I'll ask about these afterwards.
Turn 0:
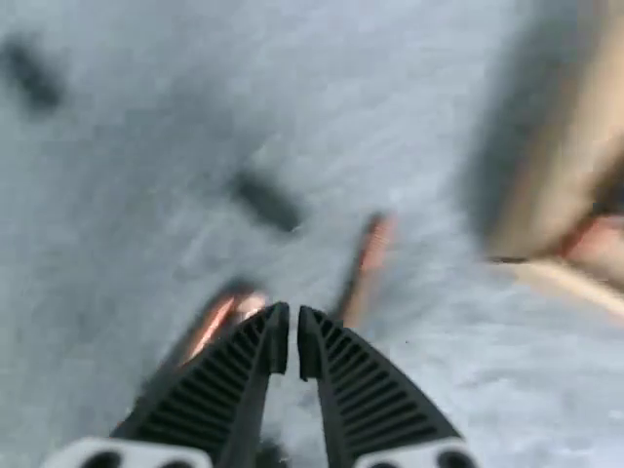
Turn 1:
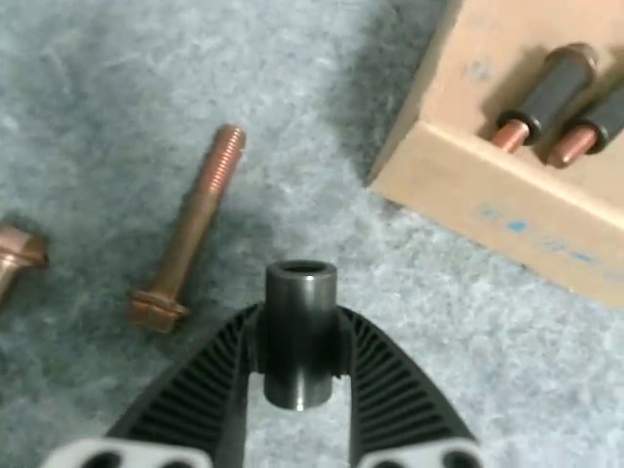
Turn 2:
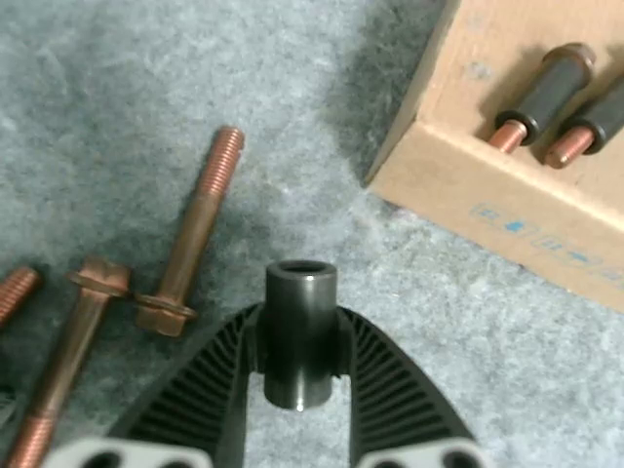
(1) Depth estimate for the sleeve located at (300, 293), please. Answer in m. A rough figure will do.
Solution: approximately 0.11 metres
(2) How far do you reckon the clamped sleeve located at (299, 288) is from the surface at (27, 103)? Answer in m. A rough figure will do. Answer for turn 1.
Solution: approximately 0.12 metres
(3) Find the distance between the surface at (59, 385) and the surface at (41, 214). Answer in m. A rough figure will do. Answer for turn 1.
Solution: approximately 0.05 metres
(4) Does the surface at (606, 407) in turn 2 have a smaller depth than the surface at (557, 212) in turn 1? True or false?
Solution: false
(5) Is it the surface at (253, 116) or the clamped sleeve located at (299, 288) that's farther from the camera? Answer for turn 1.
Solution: the surface at (253, 116)
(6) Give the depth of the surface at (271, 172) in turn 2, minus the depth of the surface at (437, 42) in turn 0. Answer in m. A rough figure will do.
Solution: -0.06 metres
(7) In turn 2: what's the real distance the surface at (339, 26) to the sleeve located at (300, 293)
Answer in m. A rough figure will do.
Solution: approximately 0.12 metres
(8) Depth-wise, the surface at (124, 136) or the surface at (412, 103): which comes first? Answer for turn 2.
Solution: the surface at (412, 103)
